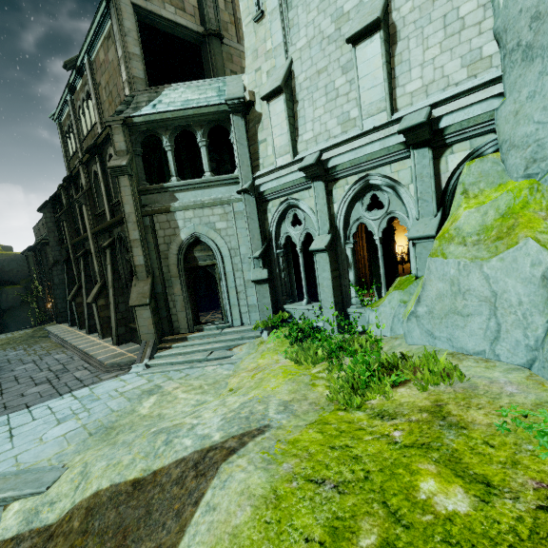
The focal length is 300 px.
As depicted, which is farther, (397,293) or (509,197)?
(397,293)

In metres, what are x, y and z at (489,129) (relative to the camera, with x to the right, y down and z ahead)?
(4.68, -3.11, 6.55)

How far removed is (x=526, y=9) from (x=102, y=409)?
1256 centimetres

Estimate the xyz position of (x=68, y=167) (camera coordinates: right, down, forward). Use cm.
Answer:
(-1446, -745, 2237)

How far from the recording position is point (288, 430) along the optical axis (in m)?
4.76

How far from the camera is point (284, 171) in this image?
10.6 meters

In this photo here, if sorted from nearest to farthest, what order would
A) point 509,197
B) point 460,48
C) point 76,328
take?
point 509,197, point 460,48, point 76,328

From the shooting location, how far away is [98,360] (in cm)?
1229

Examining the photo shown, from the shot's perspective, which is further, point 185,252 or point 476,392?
point 185,252

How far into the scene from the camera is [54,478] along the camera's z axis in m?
5.57

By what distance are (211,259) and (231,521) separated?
397 inches

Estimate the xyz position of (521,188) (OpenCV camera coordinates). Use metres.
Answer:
(4.58, -1.56, 5.51)

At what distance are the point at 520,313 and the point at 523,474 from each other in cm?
286

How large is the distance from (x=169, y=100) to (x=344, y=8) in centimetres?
719

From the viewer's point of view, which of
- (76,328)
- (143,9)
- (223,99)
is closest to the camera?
(223,99)

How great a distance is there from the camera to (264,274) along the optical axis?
11.7 m

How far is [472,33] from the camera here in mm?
6608

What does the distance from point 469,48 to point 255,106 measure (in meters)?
7.31

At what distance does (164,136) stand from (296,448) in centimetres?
1229

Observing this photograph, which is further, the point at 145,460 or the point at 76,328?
the point at 76,328

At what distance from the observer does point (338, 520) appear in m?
2.94

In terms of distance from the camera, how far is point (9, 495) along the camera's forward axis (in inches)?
209

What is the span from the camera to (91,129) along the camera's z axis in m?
17.9
